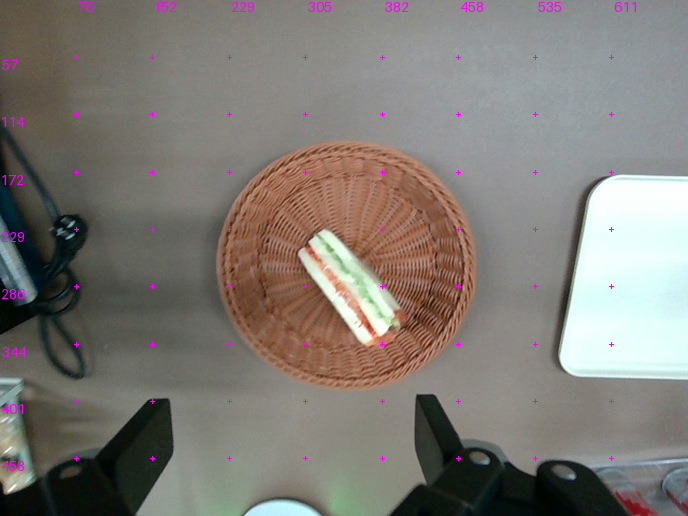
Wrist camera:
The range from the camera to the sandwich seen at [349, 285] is 17 inches.
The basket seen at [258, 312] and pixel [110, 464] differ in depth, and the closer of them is pixel [110, 464].
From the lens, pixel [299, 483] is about 25 inches away.
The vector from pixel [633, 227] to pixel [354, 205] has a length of 14 inches.
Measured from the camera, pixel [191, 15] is 18 inches away.
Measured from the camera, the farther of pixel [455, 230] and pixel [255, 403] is pixel [255, 403].
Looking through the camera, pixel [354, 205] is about 19 inches away.
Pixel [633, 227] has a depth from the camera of 20 inches.
